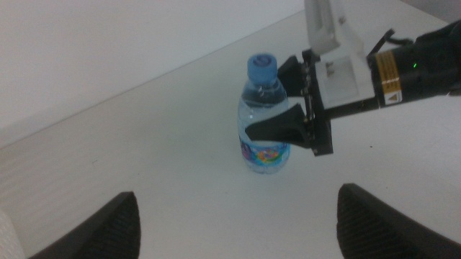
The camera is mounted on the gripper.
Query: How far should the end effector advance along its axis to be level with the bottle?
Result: 25.2 centimeters
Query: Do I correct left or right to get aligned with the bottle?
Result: Right
